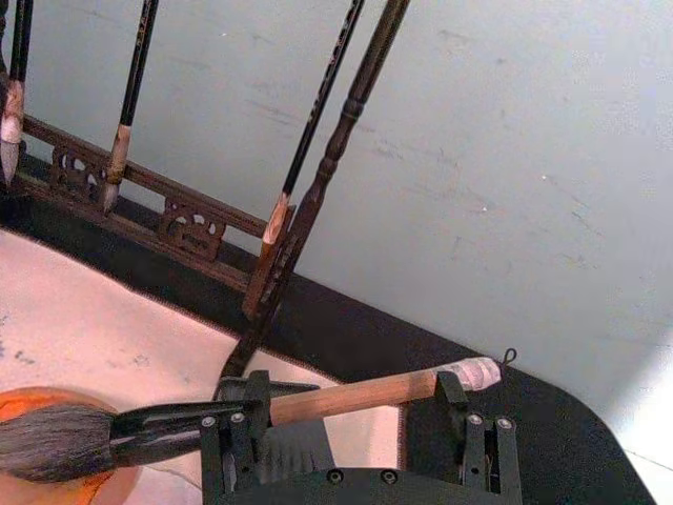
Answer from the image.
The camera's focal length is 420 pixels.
> What distance separates the spot at pixel x=76, y=477 from the camera? Roughly is fine.
The camera is separated from the spot at pixel x=76, y=477 by 7 inches.
> For the spot at pixel x=97, y=369 and the spot at pixel x=596, y=425, whose distance to the camera is larger?
When the spot at pixel x=97, y=369 and the spot at pixel x=596, y=425 are compared by camera distance, the farther is the spot at pixel x=596, y=425.
> Q: distance between the spot at pixel x=76, y=477 and the spot at pixel x=97, y=369? Roughly is fine.
Straight-line distance, the spot at pixel x=76, y=477 to the spot at pixel x=97, y=369: 4 inches.
> Next: the spot at pixel x=122, y=268 or the spot at pixel x=570, y=303, which is closer to the camera?
Comparing the spot at pixel x=122, y=268 with the spot at pixel x=570, y=303, the nearer to the camera is the spot at pixel x=122, y=268.
